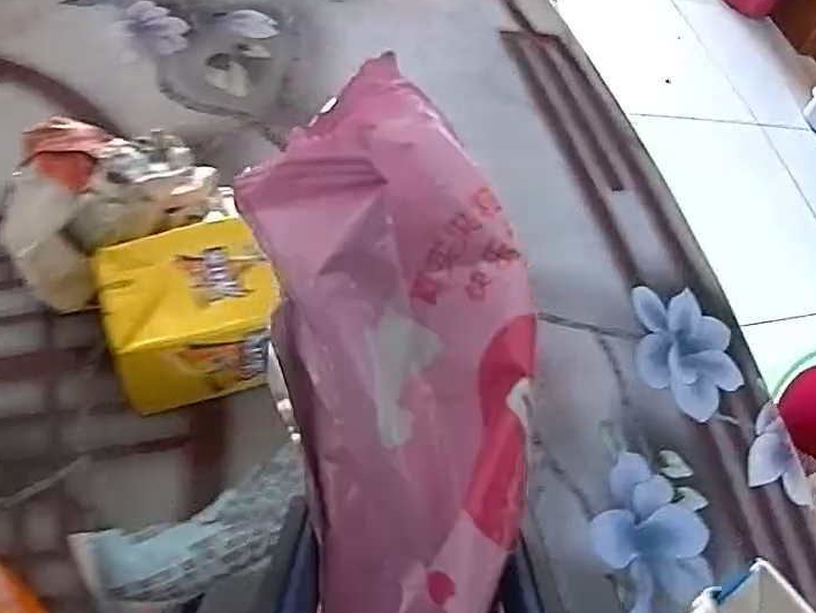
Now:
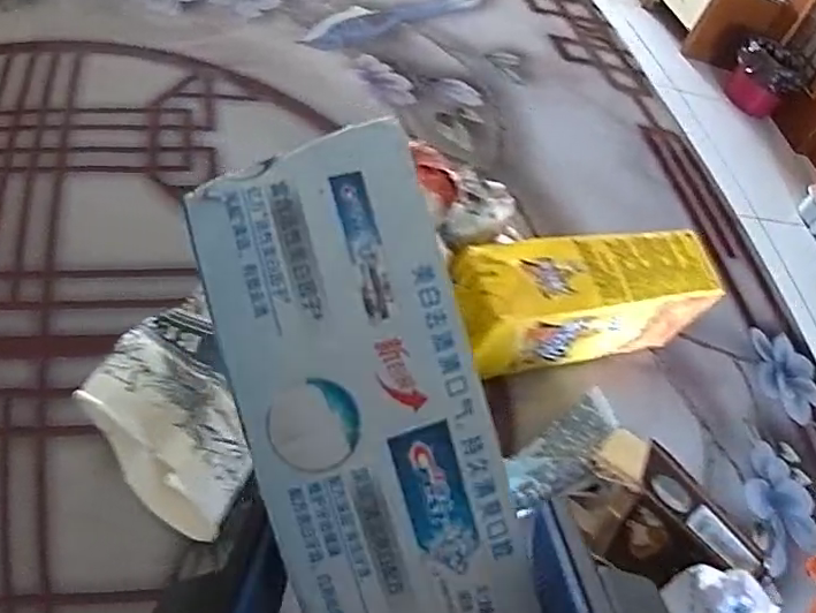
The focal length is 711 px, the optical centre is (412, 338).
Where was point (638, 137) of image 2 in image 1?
[496, 45]
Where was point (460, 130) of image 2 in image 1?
[236, 72]
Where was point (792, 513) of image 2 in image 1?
[667, 554]
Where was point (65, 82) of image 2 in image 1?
out of view
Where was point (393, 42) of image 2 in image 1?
out of view
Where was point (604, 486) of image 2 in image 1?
hidden
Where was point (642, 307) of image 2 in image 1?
hidden
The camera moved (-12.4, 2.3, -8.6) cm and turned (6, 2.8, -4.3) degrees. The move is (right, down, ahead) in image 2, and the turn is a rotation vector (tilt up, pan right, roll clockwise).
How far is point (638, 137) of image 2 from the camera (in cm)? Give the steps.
In image 1: (496, 45)
Lens distortion: too large to triangulate
Estimated depth ≈ 48.4 cm
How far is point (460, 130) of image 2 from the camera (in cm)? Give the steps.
In image 1: (236, 72)
Lens distortion: too large to triangulate
Estimated depth ≈ 42.0 cm
